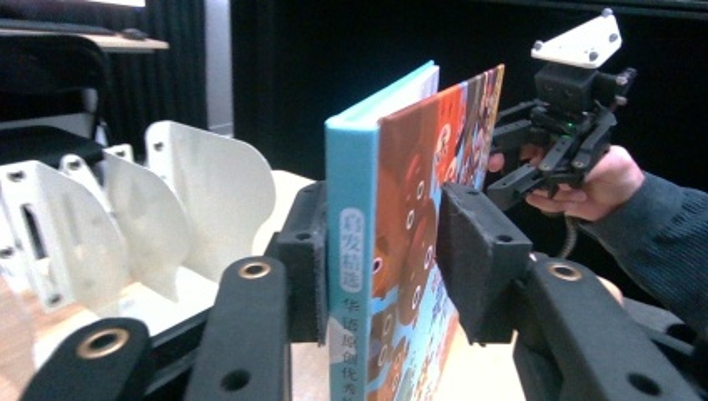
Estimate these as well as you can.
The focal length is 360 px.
> Depth of the spot at [166, 74] from the viewer? Roughly is fine. Reply in plain English.
In this image, the depth of the spot at [166, 74] is roughly 2.0 m.
> Ranking the spot at [80, 289] and the spot at [182, 89] by distance from the camera, which comes out farther? Reply in plain English.
Comparing the spot at [182, 89] and the spot at [80, 289], the more distant object is the spot at [182, 89].
> what is distance of the spot at [91, 278] to the camera
Roughly is fine. Reply in plain English.
Along the camera's viewing axis, the spot at [91, 278] is 0.3 m out.
